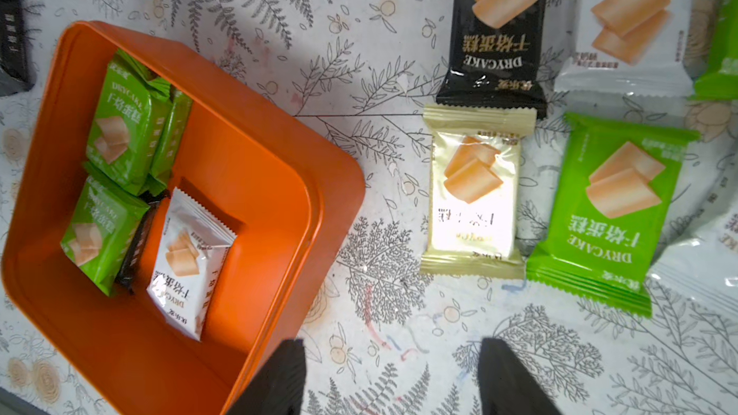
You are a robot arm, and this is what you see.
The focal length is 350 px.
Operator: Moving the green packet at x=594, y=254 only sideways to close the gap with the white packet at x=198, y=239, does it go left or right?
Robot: Left
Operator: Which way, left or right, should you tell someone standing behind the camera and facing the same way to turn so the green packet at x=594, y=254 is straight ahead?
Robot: Right
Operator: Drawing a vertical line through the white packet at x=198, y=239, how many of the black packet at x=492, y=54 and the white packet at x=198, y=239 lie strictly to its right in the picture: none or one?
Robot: One
